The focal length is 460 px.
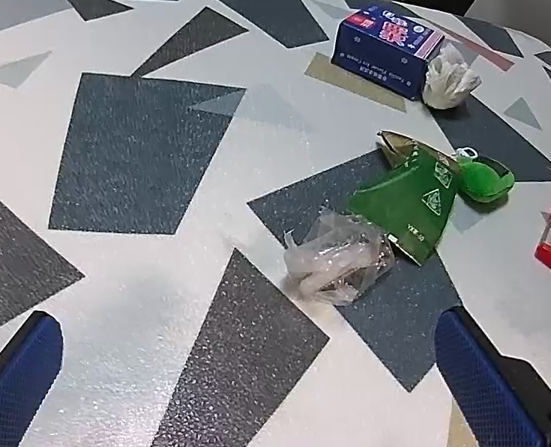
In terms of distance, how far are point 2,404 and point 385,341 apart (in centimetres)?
16.7

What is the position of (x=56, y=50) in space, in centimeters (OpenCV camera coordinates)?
(-17.0, -13.3, 31.2)

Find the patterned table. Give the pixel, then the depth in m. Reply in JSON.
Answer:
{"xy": [114, 146], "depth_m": 0.254}

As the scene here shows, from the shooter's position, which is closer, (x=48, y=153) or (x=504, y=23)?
(x=48, y=153)

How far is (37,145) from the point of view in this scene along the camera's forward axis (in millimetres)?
239

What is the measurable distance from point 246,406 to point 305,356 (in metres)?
0.035

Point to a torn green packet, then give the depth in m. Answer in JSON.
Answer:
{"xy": [410, 198], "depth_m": 0.240}

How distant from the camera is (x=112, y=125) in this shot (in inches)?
10.45

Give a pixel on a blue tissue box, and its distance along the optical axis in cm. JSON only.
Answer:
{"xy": [387, 45], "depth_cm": 34.5}

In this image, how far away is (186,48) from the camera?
34.9cm

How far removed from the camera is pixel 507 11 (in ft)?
3.625

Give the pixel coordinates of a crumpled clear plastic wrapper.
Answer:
(335, 259)

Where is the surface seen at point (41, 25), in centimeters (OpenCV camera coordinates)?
(-20.2, -16.8, 33.5)

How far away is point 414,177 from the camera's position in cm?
24.4

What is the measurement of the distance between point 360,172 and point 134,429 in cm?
19.9

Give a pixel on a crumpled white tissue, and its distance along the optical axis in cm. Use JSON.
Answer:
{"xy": [451, 78], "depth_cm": 33.6}

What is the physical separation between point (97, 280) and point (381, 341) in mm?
131

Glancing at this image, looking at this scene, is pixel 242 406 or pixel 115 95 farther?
pixel 115 95

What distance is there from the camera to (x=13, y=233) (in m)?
0.198

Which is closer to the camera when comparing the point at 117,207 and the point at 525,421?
the point at 525,421

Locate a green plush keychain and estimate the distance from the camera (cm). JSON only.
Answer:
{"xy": [485, 180], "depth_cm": 27.5}

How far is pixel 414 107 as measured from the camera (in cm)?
35.9

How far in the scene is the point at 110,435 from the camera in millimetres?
151
